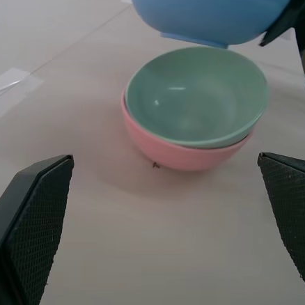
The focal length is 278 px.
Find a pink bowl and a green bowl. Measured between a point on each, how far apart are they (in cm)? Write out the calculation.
Pink bowl: at (180, 153), depth ≈ 22.0 cm
Green bowl: at (197, 97), depth ≈ 29.9 cm
Difference in the image plane ≈ 6.4 cm
Depth difference = 29.9 - 22.0 = 7.9 cm
Straight-line distance = √(difference in the image plane² + depth difference²) = √(6.4² + 7.9²) = 10.2 cm
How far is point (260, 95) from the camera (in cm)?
24.6
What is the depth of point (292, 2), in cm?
21.0
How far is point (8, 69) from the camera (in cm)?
38.4
